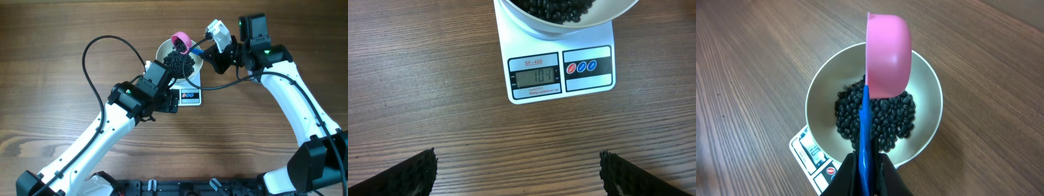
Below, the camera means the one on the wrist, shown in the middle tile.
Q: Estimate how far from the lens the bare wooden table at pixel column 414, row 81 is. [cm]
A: Roughly 24.7 cm.
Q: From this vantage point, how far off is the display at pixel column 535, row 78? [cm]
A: 23.7 cm, roughly.
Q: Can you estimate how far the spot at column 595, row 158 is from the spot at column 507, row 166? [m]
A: Somewhere around 0.135 m.
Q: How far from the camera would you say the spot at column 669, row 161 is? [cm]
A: 27.6 cm, roughly.
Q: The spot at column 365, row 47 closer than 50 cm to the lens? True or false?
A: True
